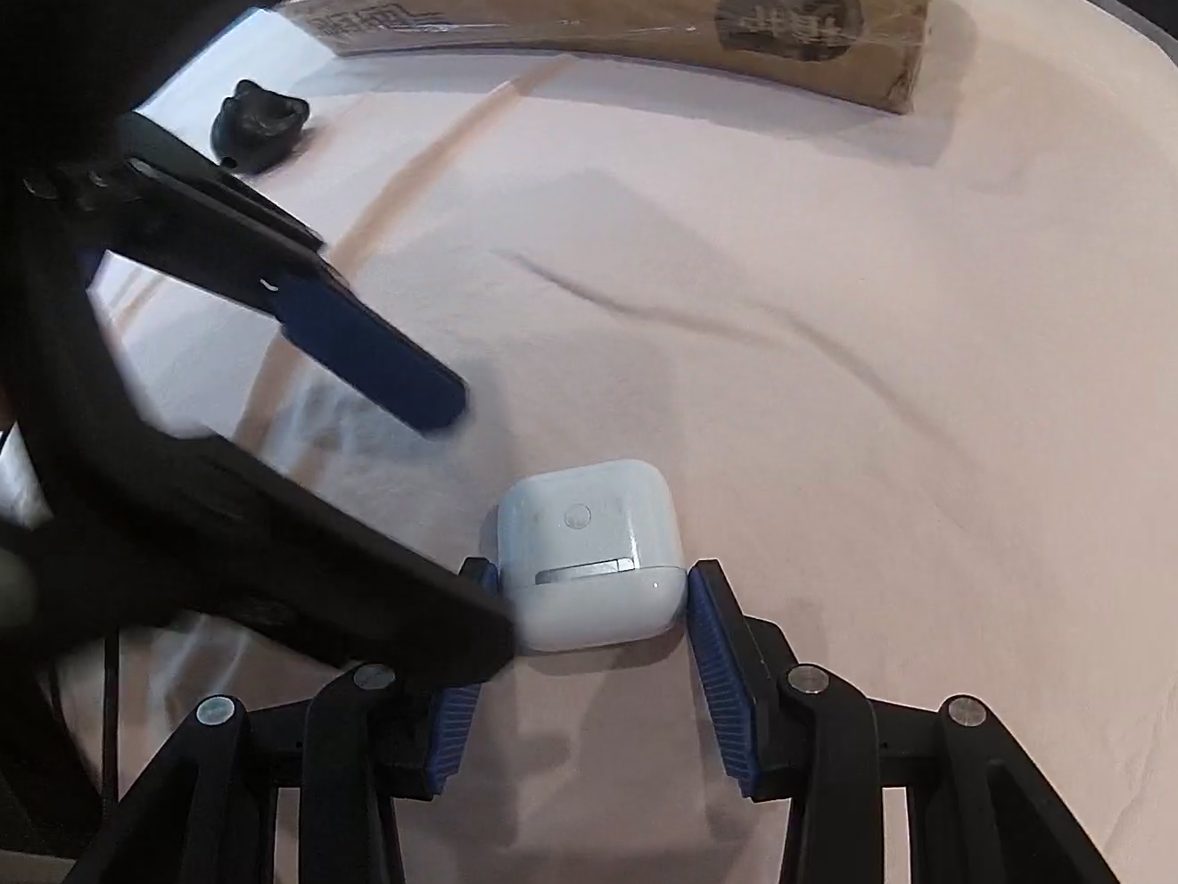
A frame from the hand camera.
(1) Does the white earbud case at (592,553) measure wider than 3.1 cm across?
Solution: Yes.
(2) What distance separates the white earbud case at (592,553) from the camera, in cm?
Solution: Approximately 12.3 cm.
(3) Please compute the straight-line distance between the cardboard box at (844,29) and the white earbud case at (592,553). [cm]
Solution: About 24.9 cm, straight-line.
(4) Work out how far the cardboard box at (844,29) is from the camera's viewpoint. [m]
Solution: Close to 0.185 m.
